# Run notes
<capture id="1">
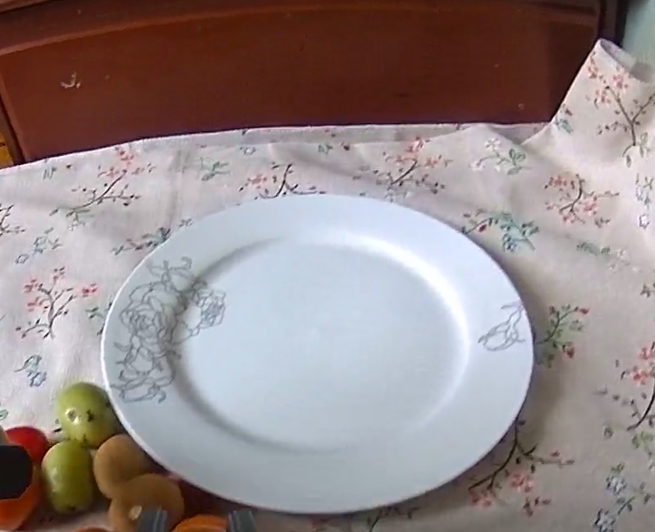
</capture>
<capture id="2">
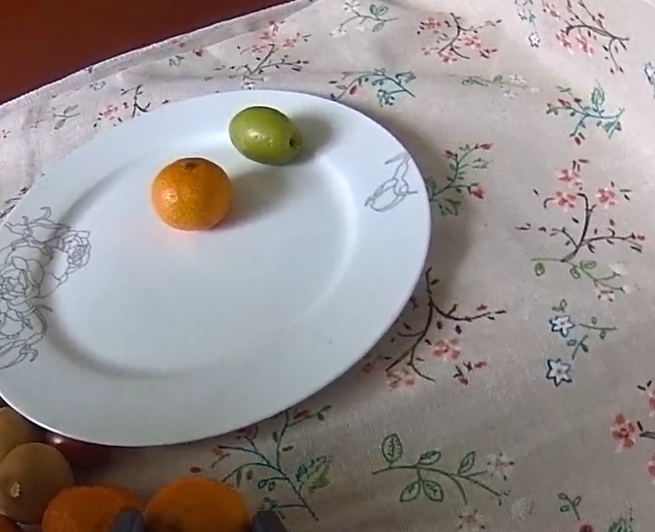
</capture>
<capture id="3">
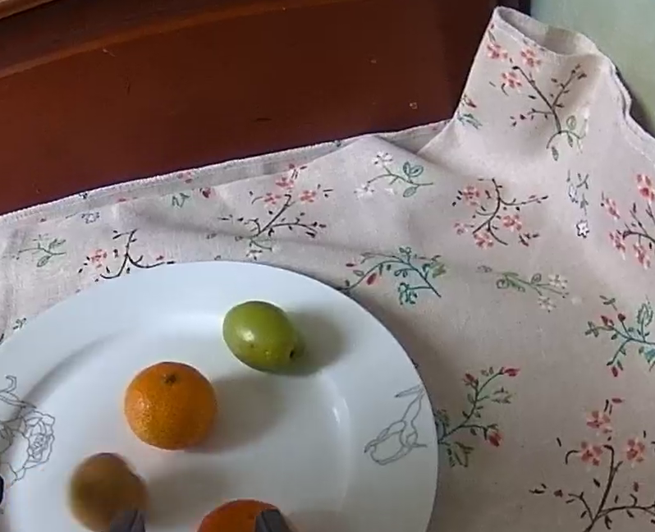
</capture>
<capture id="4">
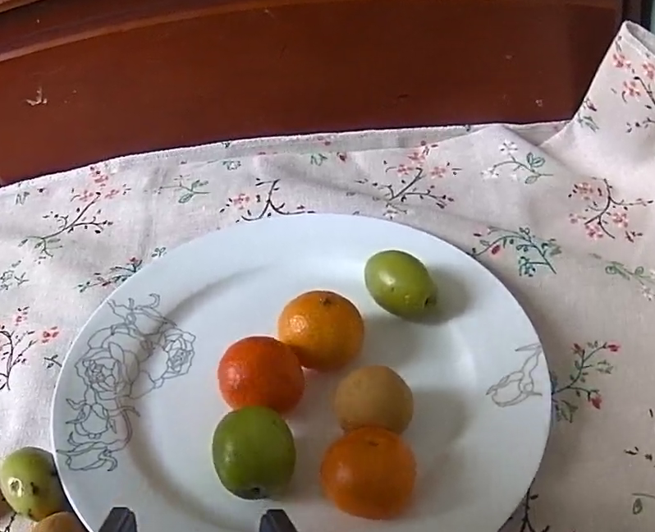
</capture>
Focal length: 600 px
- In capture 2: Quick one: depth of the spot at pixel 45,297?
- 25.4 cm
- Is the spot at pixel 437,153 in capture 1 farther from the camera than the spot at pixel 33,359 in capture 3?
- yes
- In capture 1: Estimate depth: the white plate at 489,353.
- 28.0 cm
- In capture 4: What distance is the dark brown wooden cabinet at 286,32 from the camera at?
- 34.2 cm
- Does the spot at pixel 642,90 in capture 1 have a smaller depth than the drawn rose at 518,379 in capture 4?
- no
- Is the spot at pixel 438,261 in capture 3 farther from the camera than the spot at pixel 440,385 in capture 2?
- yes
